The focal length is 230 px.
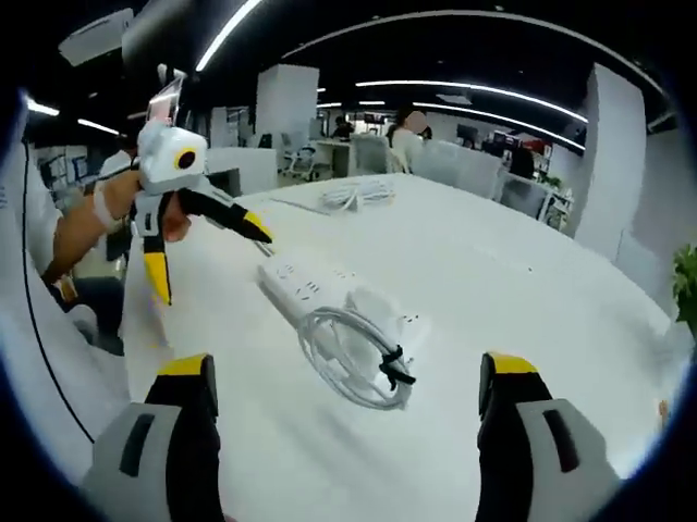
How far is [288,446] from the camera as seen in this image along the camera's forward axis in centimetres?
12.1

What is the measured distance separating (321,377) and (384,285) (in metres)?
0.157

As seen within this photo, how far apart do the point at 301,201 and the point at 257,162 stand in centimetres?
173.0

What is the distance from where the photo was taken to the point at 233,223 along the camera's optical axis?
248 millimetres

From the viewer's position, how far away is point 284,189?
0.670m

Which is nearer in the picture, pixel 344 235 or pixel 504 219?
pixel 344 235

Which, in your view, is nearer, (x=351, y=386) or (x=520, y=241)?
(x=351, y=386)

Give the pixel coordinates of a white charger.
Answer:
(383, 310)

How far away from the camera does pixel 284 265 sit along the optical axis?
26.9 cm

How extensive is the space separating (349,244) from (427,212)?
0.297 metres

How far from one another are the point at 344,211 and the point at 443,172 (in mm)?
875

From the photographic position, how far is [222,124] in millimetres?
3618

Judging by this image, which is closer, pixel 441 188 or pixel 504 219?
pixel 504 219

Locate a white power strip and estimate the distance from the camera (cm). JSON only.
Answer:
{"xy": [296, 281], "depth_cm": 25.3}

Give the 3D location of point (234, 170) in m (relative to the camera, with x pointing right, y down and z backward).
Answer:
(-1.027, -0.820, -1.792)

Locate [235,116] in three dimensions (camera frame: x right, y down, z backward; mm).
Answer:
(-2339, -3001, -3694)

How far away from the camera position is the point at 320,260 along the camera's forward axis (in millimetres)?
285

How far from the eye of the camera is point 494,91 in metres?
2.916

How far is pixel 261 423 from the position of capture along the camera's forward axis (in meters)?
0.133
